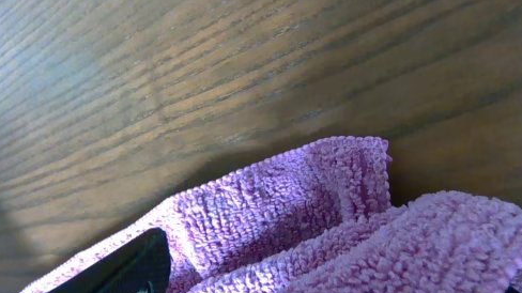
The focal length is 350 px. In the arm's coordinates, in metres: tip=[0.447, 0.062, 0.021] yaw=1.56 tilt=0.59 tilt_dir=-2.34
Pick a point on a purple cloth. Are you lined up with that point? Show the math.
Purple cloth: at (295, 248)
Spot straight below the gripper: (306, 241)
Gap right in the picture ≈ -0.004 m
Gap up in the picture ≈ -0.004 m
Picture right, in the arm's axes = (cos(yaw), sin(yaw)) = (cos(1.56), sin(1.56)) = (0.011, 1.000)
Picture up, in the arm's axes = (-sin(yaw), cos(yaw)) = (-1.000, 0.011)
Move = gap right * picture right + gap up * picture up = -0.004 * (0.011, 1.000) + (-0.004) * (-1.000, 0.011) = (0.004, -0.004) m
Goal = tip + move = (0.447, 0.062) + (0.004, -0.004) = (0.451, 0.058) m
Length of the move = sqrt(0.004^2 + (-0.004)^2) = 0.006 m
Lined up (within 0.02 m)? 0.006 < 0.02, so yes
